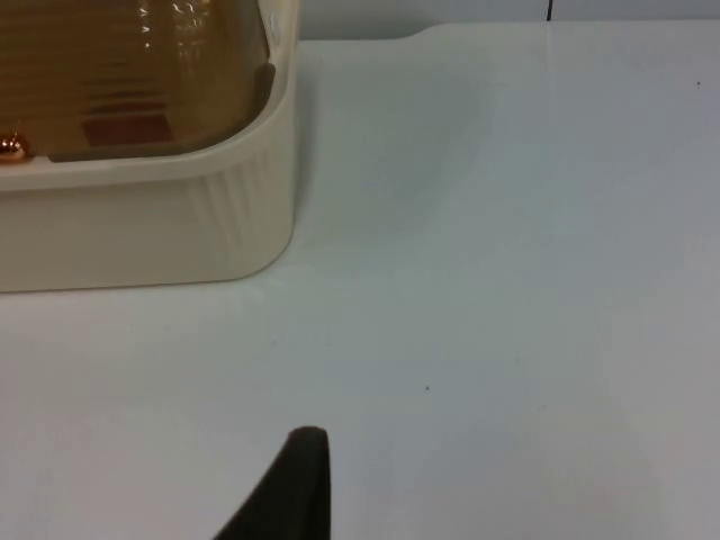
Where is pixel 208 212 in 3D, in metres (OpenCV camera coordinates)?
(-0.097, -0.050, 0.445)

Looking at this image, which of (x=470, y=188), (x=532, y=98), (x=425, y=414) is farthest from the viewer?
(x=532, y=98)

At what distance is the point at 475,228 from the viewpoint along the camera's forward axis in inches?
20.63

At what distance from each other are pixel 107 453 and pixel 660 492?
0.323m

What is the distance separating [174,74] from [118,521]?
0.841 feet

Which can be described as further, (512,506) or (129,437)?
(129,437)

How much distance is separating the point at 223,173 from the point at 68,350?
173 millimetres

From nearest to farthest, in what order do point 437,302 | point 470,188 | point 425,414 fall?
point 425,414 → point 437,302 → point 470,188

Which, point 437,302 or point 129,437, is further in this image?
point 437,302

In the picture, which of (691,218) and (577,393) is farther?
(691,218)

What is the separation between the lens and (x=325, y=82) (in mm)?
666

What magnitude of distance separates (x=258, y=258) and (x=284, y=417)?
12.8 cm

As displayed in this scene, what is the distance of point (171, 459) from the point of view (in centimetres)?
41.7

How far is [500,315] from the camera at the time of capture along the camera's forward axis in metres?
0.469

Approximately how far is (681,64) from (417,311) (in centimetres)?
37.9

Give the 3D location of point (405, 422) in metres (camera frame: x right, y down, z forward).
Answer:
(0.029, 0.082, 0.421)

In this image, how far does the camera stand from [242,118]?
42.1 cm

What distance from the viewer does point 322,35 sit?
2.450ft

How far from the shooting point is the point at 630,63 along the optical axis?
2.125ft

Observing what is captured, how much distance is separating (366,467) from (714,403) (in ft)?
0.696

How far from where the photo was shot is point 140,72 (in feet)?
1.276

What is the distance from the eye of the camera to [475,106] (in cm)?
62.5

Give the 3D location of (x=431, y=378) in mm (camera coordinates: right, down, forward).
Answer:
(47, 57, 440)
